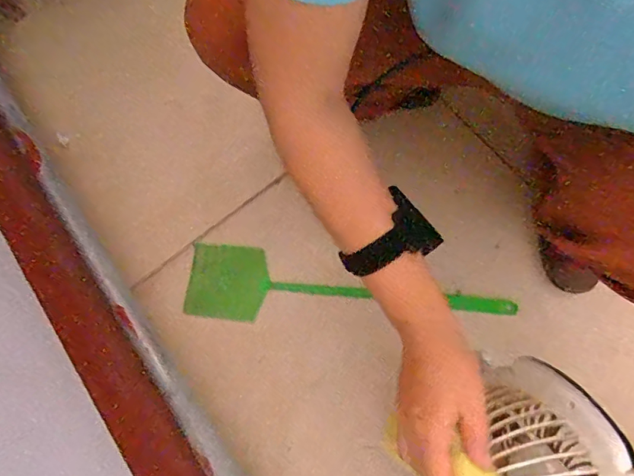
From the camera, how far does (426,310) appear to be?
0.376 meters

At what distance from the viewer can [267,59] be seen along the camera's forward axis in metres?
0.321

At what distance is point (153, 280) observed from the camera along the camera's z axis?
0.708 metres

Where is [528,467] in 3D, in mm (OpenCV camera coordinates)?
(171, 186, 373)

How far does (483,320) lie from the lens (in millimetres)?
652

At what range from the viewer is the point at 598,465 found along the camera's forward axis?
37.1 cm

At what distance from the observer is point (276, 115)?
1.125 feet

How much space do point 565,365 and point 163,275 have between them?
0.598 metres

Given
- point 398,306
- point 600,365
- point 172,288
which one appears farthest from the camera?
point 172,288

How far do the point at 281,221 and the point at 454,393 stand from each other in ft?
1.402

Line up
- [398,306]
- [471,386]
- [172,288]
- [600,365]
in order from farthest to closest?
[172,288] > [600,365] > [398,306] > [471,386]

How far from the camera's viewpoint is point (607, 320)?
61.8cm

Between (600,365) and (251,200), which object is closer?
(600,365)

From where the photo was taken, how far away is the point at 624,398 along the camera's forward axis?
1.973 ft

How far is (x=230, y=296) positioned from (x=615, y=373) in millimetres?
540

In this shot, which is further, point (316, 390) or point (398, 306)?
point (316, 390)

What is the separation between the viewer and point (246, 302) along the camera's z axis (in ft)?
2.241

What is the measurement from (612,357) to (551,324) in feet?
0.268

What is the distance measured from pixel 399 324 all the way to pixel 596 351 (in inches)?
15.47

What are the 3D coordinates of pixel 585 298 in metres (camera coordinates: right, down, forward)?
(0.372, 0.083, 0.631)

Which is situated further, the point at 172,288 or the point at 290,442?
the point at 172,288

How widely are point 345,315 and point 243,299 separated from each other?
15.9 cm

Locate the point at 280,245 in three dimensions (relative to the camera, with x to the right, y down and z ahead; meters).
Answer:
(-0.057, 0.011, 0.704)
